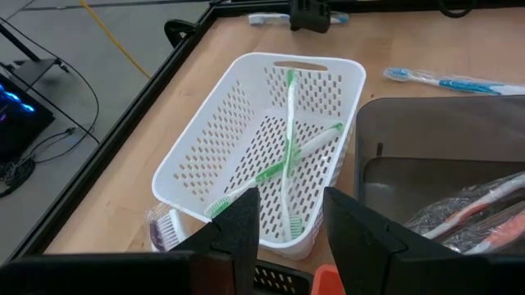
Q: Gripper-frame vertical error to the toothbrush at (463, 84)?
A: Up 2.3 cm.
Q: If the hand keeps moving straight where it points, how far until the fingertips are level with the toothbrush at (463, 84)?
A: 21.5 cm.
Q: To grab the toothbrush at (463, 84), do I steer left or right?
A: Right.
Q: How much further along its pointing direction must the tool tip go to reach the level of the white basket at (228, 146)?
A: 20.3 cm.
Q: is the white basket left of the jaws
Write 1 for yes and 0 for no.
A: 1
